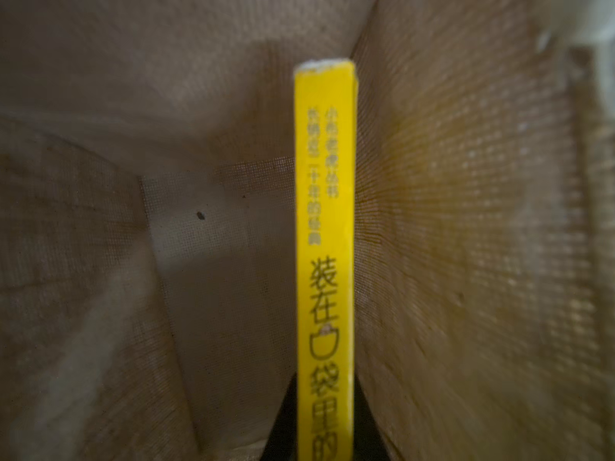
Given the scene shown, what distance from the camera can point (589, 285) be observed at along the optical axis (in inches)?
1.60

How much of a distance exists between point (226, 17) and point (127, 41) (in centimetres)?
2.5

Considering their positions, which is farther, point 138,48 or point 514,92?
point 138,48

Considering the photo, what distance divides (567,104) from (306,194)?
4.7cm

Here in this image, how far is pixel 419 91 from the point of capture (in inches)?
2.44

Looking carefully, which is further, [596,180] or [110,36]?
[110,36]

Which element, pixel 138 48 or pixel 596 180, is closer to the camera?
pixel 596 180

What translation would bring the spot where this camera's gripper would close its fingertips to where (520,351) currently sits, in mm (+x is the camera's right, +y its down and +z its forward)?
(37, -29, -45)

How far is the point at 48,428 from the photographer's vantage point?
0.090 metres

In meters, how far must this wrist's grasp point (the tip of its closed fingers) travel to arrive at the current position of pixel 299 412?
0.040

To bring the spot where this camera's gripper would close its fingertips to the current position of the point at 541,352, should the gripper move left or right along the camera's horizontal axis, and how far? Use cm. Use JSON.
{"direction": "right", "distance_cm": 3.9}

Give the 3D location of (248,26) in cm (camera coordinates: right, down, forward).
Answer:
(-1.4, -4.6, 6.4)

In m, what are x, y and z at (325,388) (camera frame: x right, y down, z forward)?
(0.004, 0.033, 0.057)

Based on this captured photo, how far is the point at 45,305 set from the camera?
0.322ft

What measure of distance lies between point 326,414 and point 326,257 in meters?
0.033

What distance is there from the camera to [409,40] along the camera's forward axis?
62 millimetres

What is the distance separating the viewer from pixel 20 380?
0.285 feet

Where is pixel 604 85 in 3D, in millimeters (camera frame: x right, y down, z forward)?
(46, -21, 38)

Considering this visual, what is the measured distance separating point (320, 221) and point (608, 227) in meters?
0.049

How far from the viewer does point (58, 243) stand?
0.106m

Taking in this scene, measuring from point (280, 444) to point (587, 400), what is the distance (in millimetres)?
62

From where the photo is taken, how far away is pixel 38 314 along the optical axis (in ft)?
0.313

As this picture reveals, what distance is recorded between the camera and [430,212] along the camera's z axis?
0.219 ft
